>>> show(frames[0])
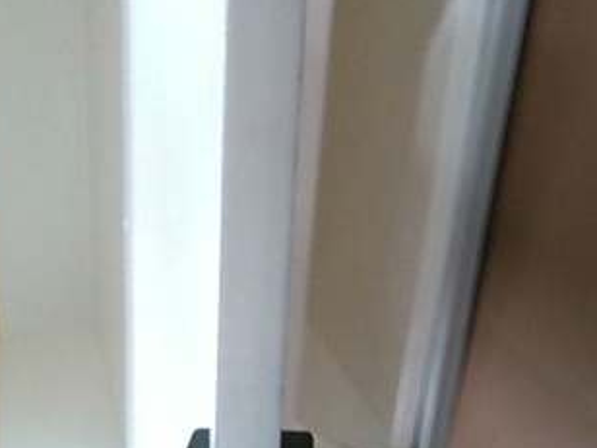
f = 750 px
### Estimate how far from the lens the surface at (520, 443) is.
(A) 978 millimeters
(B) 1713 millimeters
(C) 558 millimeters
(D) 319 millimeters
D

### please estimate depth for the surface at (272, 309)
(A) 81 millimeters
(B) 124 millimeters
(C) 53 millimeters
B

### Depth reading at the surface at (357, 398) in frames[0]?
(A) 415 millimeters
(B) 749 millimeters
A

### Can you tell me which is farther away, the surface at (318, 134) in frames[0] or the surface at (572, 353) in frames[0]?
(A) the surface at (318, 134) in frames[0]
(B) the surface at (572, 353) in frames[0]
A

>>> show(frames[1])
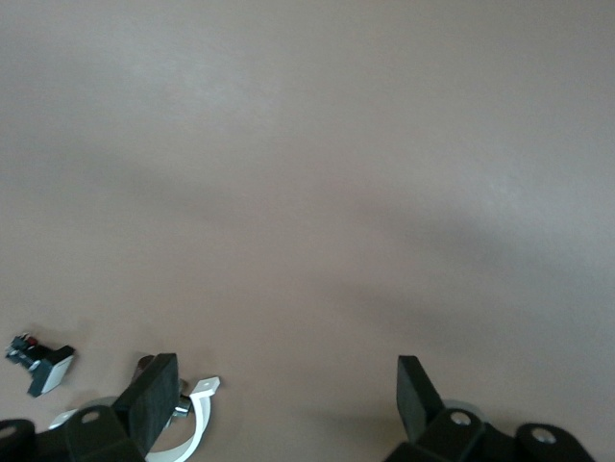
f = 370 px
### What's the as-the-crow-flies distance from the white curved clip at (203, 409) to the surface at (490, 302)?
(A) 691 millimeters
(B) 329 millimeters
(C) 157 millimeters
B

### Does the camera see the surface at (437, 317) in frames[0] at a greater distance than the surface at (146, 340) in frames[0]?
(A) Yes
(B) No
A

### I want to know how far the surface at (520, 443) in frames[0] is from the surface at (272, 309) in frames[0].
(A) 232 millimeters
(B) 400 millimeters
A

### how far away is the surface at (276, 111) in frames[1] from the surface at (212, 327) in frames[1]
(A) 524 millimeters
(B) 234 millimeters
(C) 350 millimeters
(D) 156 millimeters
B

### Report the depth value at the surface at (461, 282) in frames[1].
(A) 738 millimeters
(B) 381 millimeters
B

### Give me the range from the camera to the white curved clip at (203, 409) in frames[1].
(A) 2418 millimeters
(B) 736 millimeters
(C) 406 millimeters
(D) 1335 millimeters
C

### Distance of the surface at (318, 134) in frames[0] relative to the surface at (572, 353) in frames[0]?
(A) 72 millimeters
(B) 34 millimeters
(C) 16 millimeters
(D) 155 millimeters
D

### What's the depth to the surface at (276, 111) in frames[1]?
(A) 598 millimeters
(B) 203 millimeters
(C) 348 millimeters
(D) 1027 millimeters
C

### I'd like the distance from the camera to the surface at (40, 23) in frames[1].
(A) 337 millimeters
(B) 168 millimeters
A

